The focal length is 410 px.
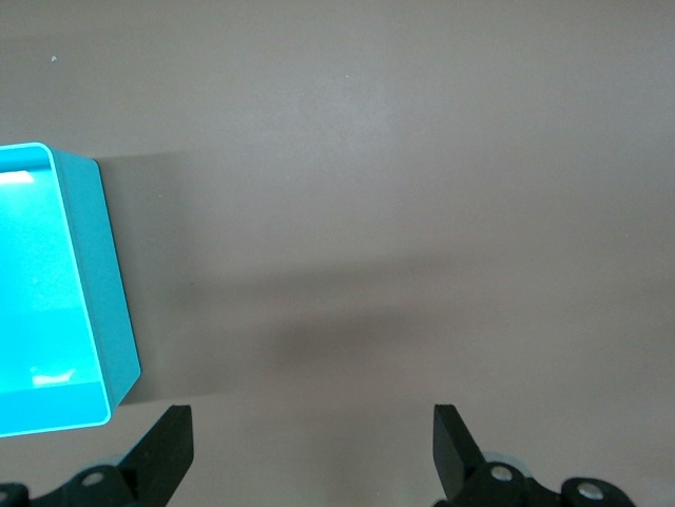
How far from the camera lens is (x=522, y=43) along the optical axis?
499 millimetres

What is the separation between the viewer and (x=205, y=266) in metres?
0.55

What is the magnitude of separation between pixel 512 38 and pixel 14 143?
2.077 ft

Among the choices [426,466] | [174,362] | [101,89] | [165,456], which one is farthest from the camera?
[426,466]

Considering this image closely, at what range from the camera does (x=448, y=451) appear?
0.13 meters

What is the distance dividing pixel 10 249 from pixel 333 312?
0.43 m

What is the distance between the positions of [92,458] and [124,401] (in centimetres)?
10.8

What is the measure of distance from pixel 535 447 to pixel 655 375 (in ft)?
0.66

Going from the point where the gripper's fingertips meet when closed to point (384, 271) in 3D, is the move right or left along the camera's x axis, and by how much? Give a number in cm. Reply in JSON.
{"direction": "right", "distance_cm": 6.9}

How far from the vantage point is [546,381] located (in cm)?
58.7

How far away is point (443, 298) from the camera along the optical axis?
1.836 feet

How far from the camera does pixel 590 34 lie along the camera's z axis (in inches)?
19.62

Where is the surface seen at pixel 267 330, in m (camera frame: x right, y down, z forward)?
(-0.101, 0.099, 0.563)

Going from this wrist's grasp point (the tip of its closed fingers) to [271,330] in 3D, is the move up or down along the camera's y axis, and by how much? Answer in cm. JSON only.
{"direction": "down", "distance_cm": 3.7}

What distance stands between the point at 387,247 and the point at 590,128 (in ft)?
0.99

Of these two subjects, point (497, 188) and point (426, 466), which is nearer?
point (497, 188)

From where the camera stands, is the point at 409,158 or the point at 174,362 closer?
the point at 409,158

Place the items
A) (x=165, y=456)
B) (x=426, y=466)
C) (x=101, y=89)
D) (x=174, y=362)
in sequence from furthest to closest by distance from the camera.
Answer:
(x=426, y=466) → (x=174, y=362) → (x=101, y=89) → (x=165, y=456)

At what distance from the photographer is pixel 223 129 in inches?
20.12

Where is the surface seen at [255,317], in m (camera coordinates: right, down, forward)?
(-0.116, 0.081, 0.560)

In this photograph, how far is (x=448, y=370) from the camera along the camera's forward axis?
1.904 feet

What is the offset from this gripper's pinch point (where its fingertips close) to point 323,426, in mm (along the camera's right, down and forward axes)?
(-15, 182, 429)

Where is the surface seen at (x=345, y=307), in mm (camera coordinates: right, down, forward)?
(6, 68, 559)

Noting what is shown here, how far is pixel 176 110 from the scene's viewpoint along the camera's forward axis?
50.5 cm

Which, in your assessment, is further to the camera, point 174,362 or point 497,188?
point 174,362

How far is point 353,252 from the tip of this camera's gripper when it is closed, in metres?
0.39

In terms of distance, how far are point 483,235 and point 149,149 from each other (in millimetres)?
446
